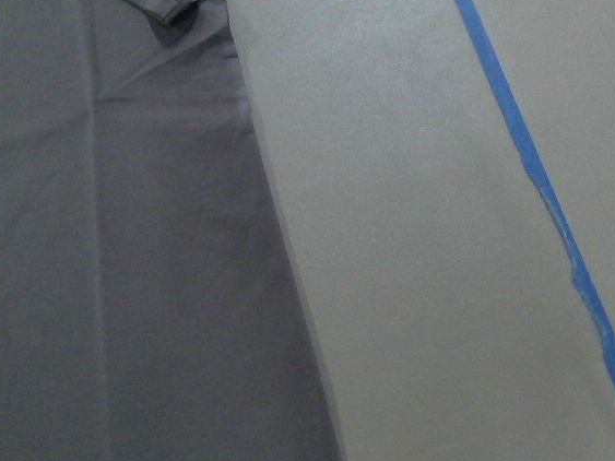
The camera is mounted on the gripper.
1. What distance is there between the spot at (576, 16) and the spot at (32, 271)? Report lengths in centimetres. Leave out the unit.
37.0
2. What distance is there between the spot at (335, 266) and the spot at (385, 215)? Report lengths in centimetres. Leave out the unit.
4.1
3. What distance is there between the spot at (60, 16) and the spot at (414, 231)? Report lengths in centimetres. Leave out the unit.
30.3
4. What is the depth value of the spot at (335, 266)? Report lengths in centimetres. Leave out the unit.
29.1
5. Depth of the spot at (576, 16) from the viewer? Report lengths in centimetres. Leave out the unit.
29.7
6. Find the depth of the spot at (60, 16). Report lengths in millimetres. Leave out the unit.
374
